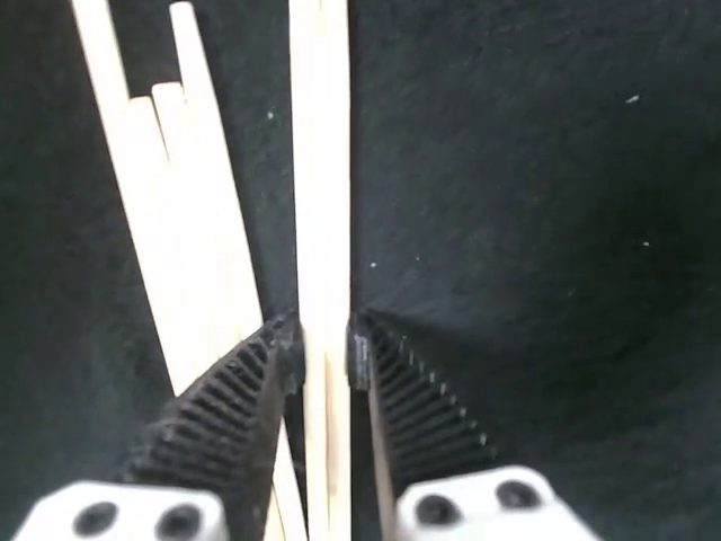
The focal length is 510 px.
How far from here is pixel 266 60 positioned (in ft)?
0.324

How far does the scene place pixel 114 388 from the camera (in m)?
0.123

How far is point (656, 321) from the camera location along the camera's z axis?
118 millimetres

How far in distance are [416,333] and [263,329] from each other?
0.116 feet

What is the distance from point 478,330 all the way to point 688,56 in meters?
0.069

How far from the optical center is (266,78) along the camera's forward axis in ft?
0.327

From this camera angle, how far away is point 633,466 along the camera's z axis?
0.132m

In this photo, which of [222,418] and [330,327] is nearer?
[222,418]

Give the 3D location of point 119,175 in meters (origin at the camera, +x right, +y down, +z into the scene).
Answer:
(-0.048, -0.018, 0.106)

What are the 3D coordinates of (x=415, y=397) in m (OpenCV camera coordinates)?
(0.012, 0.025, 0.097)

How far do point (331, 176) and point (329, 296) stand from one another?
0.027 meters

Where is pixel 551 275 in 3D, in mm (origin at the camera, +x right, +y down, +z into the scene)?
(44, 3, 114)

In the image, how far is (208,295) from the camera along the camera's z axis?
115 millimetres

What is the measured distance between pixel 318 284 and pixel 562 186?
0.056 metres

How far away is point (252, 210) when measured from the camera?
0.108 meters

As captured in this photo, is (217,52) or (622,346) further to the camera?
(622,346)

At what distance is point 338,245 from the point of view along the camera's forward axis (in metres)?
0.111

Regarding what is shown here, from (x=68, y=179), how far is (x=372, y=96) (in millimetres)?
65

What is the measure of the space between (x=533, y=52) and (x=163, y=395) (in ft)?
0.364

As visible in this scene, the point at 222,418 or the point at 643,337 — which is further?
the point at 643,337

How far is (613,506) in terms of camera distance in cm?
13.7
